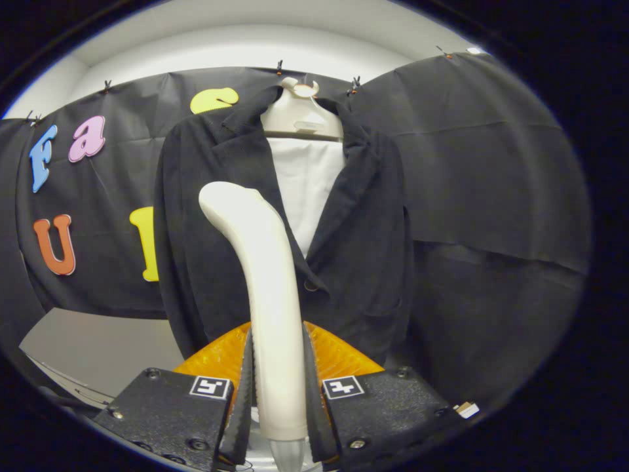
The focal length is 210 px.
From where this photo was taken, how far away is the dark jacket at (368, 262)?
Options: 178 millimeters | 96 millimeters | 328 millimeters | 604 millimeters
328 millimeters
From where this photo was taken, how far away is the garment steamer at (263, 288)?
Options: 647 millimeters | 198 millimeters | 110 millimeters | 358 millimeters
110 millimeters
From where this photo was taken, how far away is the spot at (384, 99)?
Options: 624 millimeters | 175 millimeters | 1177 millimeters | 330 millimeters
624 millimeters
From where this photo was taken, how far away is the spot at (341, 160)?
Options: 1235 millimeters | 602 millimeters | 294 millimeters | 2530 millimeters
294 millimeters
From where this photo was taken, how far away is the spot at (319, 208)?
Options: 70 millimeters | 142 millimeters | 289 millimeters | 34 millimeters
289 millimeters
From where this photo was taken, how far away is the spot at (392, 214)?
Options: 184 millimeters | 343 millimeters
343 millimeters
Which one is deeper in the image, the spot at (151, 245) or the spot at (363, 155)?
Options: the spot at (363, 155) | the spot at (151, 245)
the spot at (151, 245)
